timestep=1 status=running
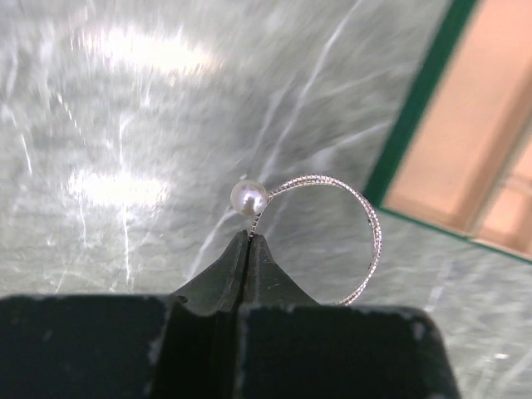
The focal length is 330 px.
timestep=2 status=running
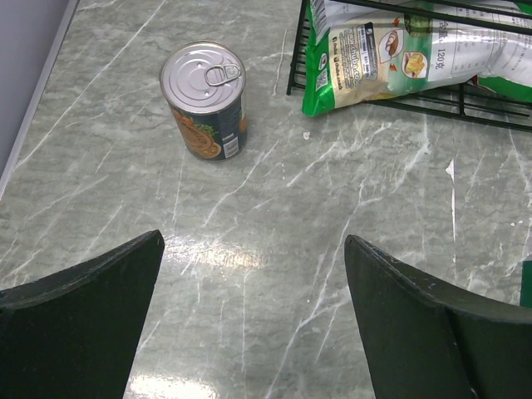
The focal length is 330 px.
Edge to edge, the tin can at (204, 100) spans 66 millimetres.
